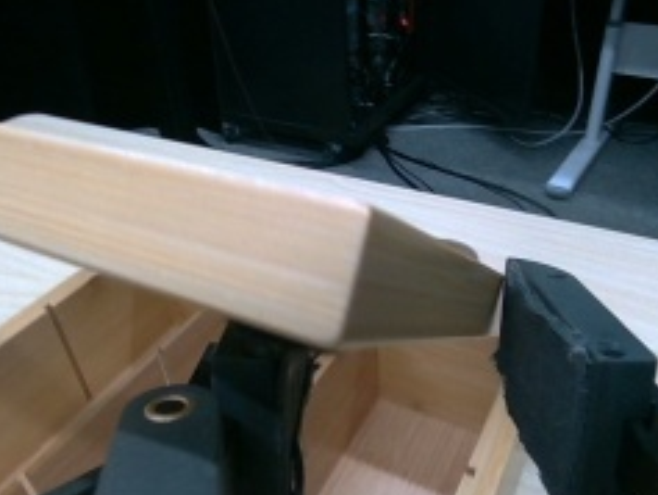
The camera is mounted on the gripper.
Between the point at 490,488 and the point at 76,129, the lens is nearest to the point at 490,488.
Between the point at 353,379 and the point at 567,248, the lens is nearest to the point at 353,379.
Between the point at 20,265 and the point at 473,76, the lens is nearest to the point at 20,265.
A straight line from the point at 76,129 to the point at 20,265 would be 10 inches long.
